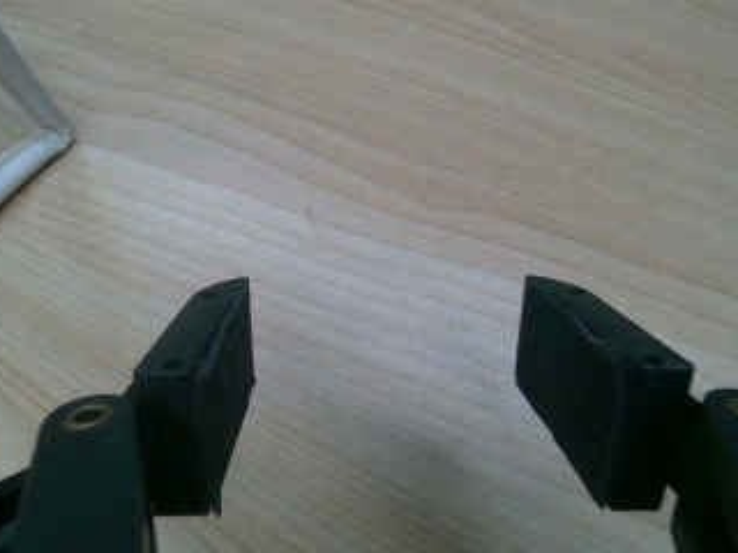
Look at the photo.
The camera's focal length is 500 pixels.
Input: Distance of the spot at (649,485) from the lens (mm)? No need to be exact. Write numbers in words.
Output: Seventy-five millimetres
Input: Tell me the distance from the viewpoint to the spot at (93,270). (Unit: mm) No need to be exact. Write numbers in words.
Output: One hundred fifty millimetres
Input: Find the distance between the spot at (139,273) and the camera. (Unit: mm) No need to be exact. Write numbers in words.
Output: One hundred fifty millimetres
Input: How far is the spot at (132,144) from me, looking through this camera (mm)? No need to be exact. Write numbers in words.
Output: One hundred seventy-seven millimetres
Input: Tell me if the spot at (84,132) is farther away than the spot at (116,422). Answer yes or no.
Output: Yes
